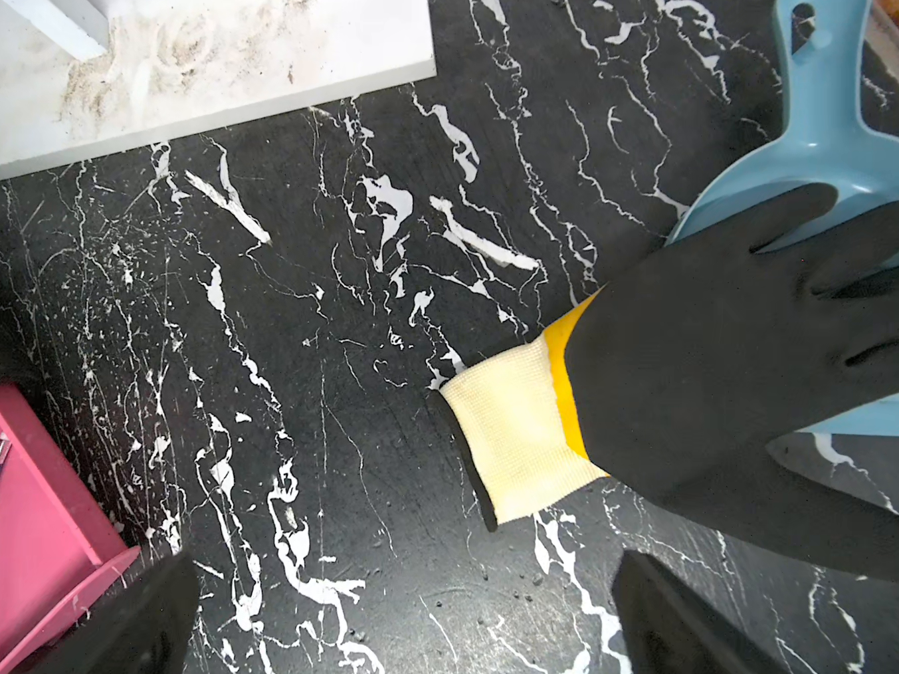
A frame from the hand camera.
### left or right of the jaws: the blue scoop
A: right
B: left
A: right

### how much further forward from the jaw tips to the blue scoop
A: 7.0 inches
B: 4.4 inches
C: 1.8 inches
D: 2.8 inches
A: 7.0 inches

### How deep is the black glove relative to the fingertips, in the gripper's pointing direction?
A: 1.0 inches
B: 0.5 inches
C: 4.4 inches
D: 2.1 inches
C: 4.4 inches

### Tell me the sideways offset of the black glove relative to the end effector.
A: 6.2 inches right
B: 6.2 inches left
A: 6.2 inches right

